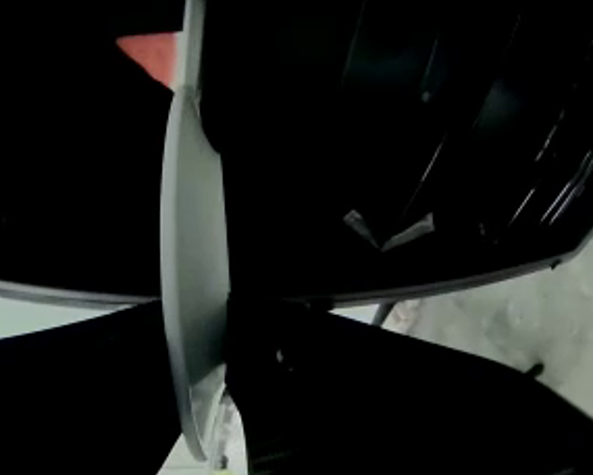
The distance from the camera to the point at <383, 317> minus the distance to the point at <50, 301> comes out to 78.8 cm.
The camera is separated from the point at <11, 323> by 85.5 cm.
A straight line from the point at <383, 317> to the point at <11, 323> would be 125.0 cm long.
The depth of the point at <19, 311> is 82.9 cm.
The point at <167, 67> lies at roughly 20.6 cm from the camera.
The depth of the point at <84, 294> is 24.3 cm.
